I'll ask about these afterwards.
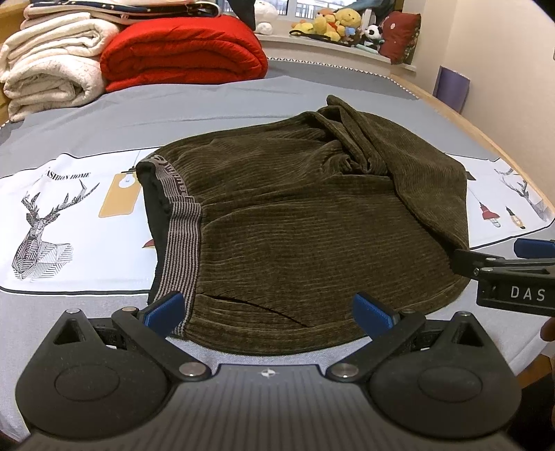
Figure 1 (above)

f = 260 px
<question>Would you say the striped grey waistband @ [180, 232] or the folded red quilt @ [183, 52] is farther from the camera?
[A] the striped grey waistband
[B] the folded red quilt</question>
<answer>[B]</answer>
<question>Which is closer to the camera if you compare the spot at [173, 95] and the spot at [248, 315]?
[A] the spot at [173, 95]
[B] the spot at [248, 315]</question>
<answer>[B]</answer>
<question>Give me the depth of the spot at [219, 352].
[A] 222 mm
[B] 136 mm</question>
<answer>[A]</answer>
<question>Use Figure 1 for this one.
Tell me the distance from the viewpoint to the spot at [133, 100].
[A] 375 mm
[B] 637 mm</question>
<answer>[B]</answer>
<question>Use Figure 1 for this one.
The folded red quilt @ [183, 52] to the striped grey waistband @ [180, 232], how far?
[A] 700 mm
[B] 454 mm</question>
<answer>[A]</answer>
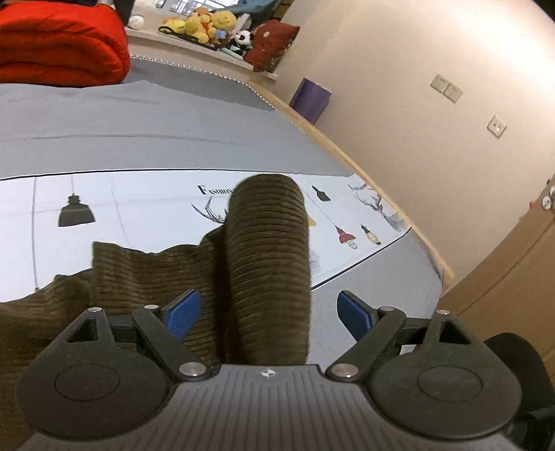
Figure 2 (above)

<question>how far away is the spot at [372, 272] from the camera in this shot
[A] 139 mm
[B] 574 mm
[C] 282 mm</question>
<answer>[B]</answer>
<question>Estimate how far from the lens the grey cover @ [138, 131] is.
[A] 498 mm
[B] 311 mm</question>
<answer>[A]</answer>
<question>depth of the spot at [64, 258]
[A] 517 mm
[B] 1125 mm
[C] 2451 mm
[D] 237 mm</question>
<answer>[D]</answer>
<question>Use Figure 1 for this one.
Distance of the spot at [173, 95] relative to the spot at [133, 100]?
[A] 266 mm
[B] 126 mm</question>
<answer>[B]</answer>
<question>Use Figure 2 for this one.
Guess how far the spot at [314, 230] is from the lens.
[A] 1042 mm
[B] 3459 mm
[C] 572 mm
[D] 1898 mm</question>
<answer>[C]</answer>
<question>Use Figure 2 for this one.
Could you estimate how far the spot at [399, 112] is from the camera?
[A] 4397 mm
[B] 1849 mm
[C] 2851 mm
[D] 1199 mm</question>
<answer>[D]</answer>
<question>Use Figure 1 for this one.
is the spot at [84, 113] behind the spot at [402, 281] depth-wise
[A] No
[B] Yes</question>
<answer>[B]</answer>
